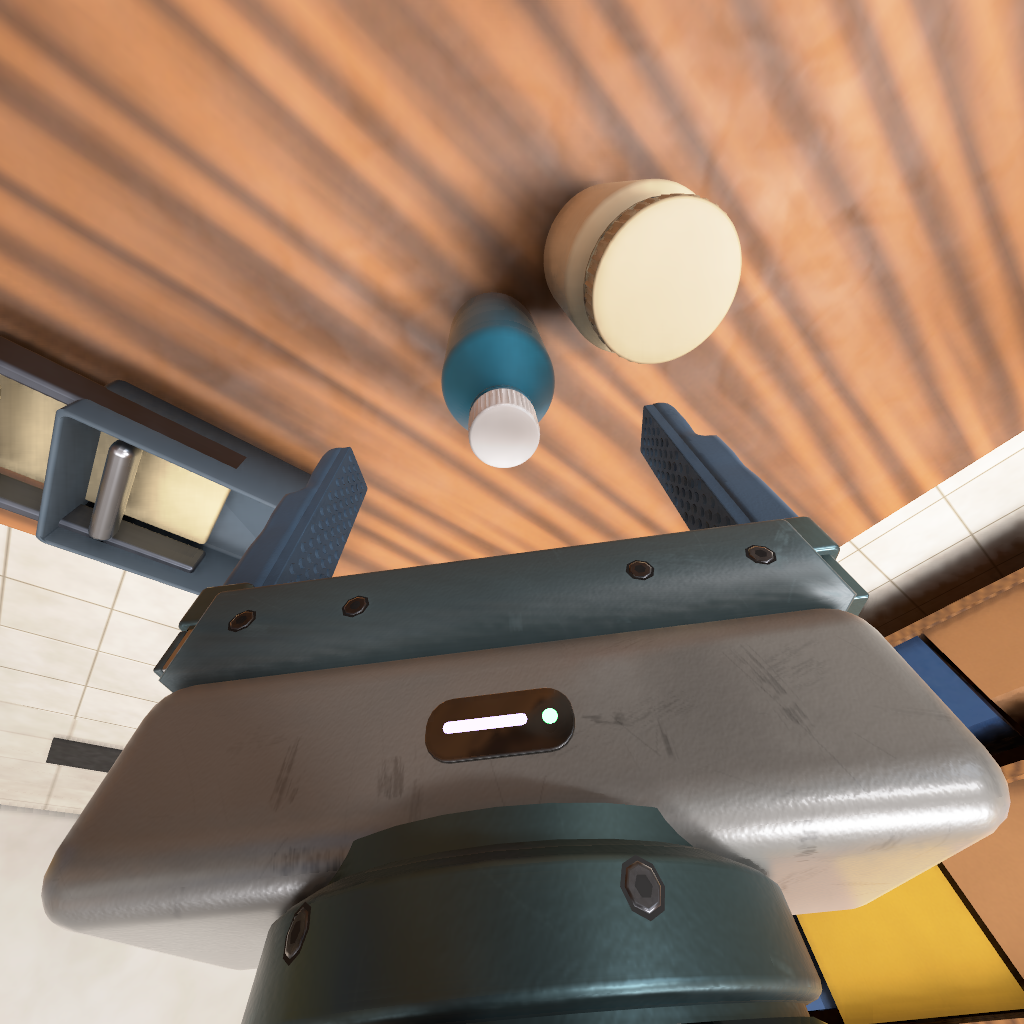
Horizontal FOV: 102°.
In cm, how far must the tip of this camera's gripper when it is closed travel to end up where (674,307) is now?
8.9

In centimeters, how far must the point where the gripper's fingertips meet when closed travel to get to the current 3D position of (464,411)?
3.7

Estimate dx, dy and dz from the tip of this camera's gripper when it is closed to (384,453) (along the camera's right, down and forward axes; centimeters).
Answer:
(-9.2, -2.0, 15.4)

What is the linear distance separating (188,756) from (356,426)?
273 millimetres

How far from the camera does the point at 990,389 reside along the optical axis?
0.318 m

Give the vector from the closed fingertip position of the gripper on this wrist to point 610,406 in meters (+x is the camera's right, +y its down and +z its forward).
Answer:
(0.078, -0.053, 0.143)

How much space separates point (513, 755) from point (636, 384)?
0.288m

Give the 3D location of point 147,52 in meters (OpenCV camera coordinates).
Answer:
(-0.164, -0.207, 0.186)

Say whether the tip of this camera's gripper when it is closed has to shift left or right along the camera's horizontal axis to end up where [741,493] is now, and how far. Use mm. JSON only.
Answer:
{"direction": "right", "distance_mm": 63}

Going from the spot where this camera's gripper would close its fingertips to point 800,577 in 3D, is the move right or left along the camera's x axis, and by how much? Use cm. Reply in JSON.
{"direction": "right", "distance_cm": 5.1}

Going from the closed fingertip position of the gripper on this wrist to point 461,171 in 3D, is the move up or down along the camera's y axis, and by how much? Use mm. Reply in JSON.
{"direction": "up", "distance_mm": 155}

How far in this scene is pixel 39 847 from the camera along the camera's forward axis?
2372 mm

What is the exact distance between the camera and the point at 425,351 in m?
0.272

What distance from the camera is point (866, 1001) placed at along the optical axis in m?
1.259

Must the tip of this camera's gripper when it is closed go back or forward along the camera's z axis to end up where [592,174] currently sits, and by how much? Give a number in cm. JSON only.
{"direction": "forward", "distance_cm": 6.1}

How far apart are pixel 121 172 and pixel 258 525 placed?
228 mm

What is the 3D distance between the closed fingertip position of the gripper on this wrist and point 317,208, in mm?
182

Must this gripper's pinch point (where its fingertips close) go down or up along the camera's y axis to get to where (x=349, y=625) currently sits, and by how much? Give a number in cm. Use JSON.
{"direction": "down", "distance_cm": 4.4}

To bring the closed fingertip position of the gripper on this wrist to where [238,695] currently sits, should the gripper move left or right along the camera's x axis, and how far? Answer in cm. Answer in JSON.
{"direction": "left", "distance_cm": 3.5}

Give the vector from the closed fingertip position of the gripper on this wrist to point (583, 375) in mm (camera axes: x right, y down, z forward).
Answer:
(55, -71, 127)
